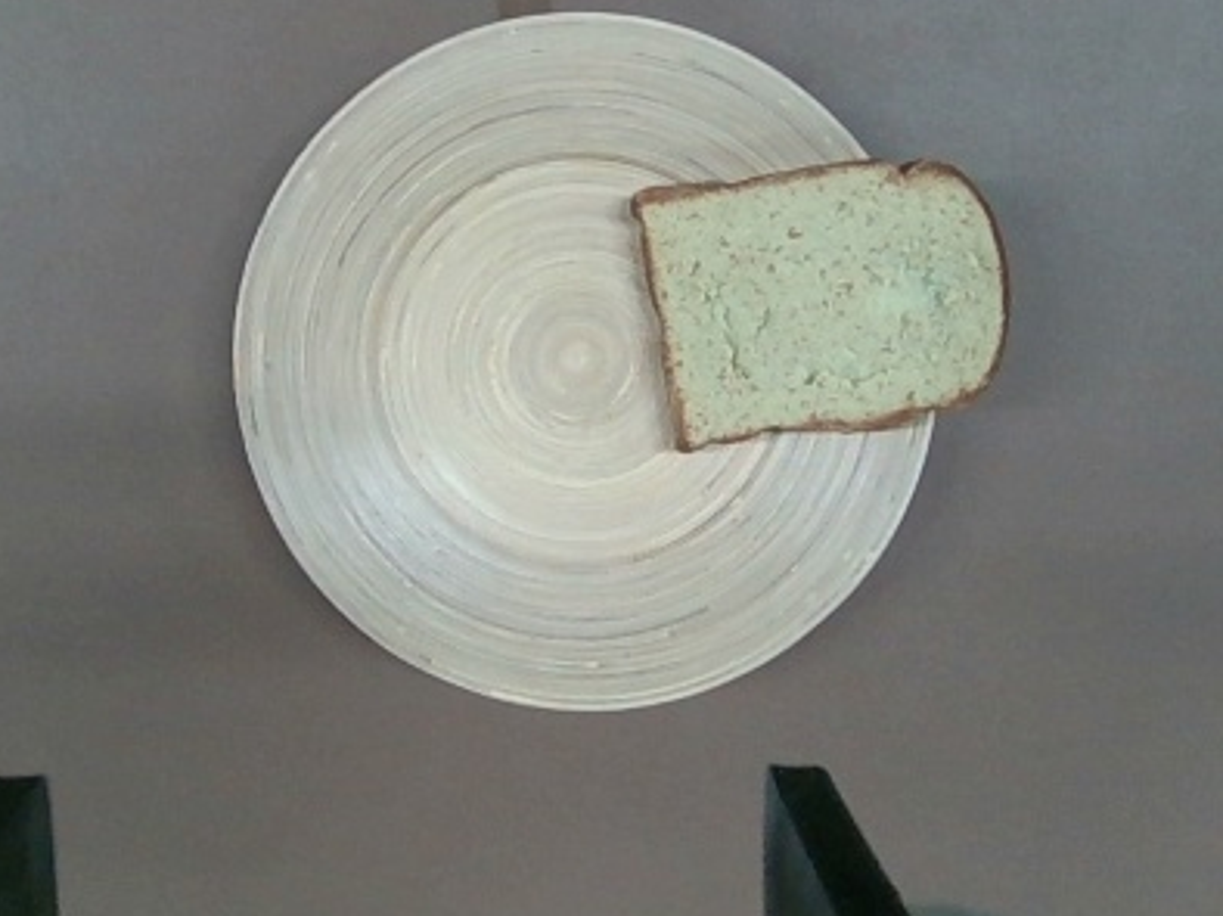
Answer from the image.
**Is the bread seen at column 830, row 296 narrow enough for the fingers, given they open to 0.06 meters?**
No

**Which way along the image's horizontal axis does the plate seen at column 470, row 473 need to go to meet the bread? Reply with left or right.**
Right

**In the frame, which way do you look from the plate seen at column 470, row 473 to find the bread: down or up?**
Up

